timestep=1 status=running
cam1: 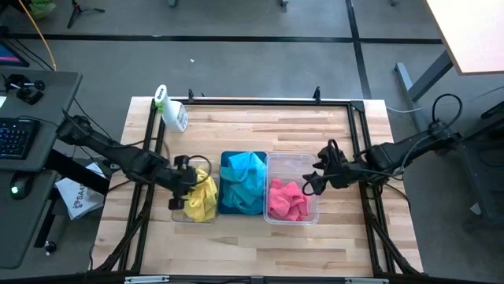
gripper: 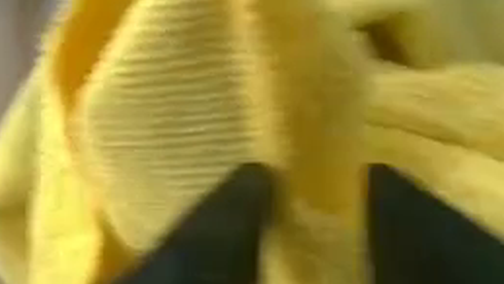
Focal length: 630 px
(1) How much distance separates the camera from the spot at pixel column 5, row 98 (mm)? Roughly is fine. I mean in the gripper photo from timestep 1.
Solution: Around 248mm.
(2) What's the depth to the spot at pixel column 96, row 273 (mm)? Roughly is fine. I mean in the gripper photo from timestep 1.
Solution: Around 136mm.
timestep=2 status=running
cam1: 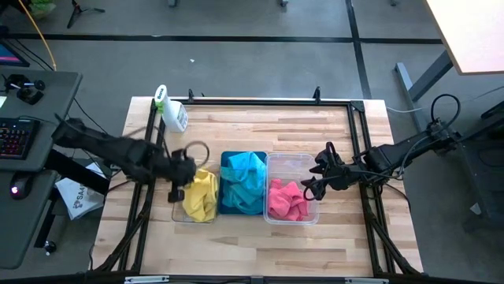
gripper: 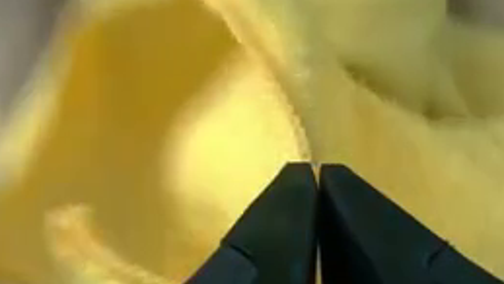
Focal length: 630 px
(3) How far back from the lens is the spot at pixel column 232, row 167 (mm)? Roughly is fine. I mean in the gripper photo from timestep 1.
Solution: Around 112mm.
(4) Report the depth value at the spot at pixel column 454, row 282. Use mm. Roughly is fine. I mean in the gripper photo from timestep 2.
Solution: Around 67mm.
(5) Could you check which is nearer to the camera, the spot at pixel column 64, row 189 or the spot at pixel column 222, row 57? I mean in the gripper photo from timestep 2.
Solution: The spot at pixel column 222, row 57.
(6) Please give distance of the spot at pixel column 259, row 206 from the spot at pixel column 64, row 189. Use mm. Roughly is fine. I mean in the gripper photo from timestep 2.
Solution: Around 131mm.
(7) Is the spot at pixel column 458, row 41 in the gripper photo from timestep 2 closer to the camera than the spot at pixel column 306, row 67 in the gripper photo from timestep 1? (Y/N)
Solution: N.
